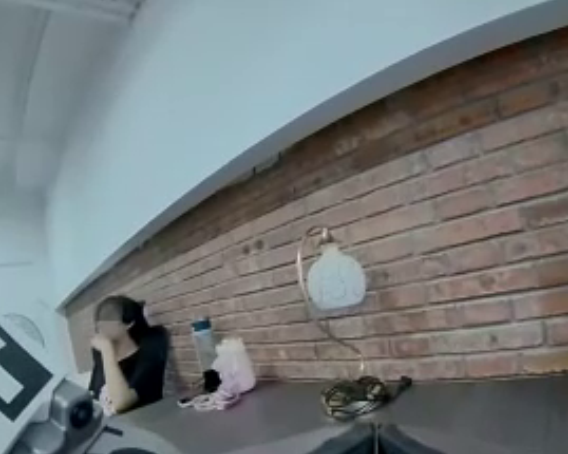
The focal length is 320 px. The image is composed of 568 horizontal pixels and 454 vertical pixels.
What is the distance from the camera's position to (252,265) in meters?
1.07

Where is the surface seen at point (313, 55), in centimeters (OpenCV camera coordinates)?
(5.2, -40.0, 71.8)

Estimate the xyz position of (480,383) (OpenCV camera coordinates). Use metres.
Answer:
(0.386, 0.320, 0.511)

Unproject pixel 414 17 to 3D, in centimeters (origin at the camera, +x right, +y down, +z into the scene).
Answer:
(22.5, -41.6, 53.4)

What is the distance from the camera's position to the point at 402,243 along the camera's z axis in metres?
0.68

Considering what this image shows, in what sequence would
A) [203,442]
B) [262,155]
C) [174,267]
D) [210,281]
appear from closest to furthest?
1. [203,442]
2. [262,155]
3. [210,281]
4. [174,267]

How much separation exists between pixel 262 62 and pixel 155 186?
0.70 metres

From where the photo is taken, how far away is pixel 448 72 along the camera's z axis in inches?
24.08

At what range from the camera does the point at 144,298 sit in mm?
1788

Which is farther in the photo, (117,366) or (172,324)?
(172,324)

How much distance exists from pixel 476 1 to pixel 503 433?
0.74m

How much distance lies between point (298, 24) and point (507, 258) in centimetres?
74.5

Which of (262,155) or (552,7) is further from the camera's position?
(262,155)

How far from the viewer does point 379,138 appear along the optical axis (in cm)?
73.7

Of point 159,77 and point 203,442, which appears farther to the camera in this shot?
point 159,77

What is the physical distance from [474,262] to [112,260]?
1974mm

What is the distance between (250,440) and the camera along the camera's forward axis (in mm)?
584

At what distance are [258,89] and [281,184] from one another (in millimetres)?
276

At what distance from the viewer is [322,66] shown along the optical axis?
2.291ft

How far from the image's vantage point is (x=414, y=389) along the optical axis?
1.946 feet

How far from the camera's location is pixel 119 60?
1864 millimetres

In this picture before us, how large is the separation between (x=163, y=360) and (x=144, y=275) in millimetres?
515

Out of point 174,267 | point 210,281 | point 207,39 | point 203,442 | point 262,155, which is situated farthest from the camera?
point 174,267
